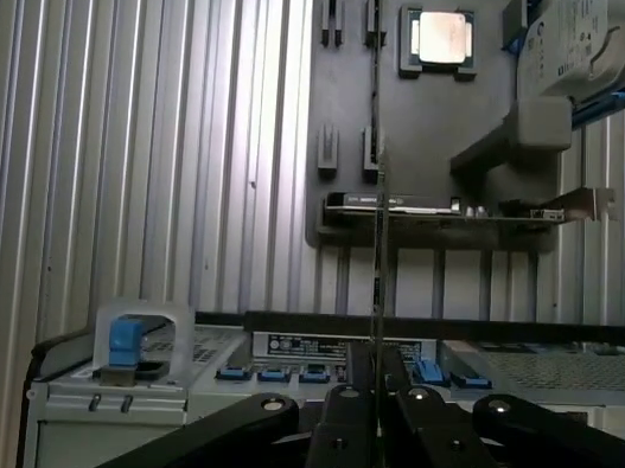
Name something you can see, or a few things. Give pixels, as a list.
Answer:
- ram (376, 231)

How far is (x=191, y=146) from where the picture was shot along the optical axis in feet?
1.279

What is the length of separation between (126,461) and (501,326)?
337 mm

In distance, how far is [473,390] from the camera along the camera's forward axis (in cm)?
22.7

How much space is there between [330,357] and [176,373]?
0.503 ft

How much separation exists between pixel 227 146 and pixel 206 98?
4.4 cm

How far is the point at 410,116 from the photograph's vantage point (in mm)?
378

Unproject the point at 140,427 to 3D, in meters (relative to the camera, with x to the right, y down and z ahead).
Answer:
(-0.077, 0.087, 0.215)

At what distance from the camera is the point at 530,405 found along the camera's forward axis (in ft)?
0.336

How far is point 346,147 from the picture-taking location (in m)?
0.377

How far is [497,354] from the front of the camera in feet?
1.040

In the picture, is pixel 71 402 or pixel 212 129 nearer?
pixel 71 402

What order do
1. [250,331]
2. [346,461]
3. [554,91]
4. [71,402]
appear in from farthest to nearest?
1. [250,331]
2. [554,91]
3. [71,402]
4. [346,461]

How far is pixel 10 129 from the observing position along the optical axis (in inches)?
15.40

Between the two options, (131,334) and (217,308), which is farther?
(217,308)

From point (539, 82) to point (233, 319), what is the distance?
0.297m

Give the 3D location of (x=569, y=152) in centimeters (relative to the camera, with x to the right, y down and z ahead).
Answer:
(22.2, -7.0, 38.8)

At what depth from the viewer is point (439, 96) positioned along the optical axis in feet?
1.240
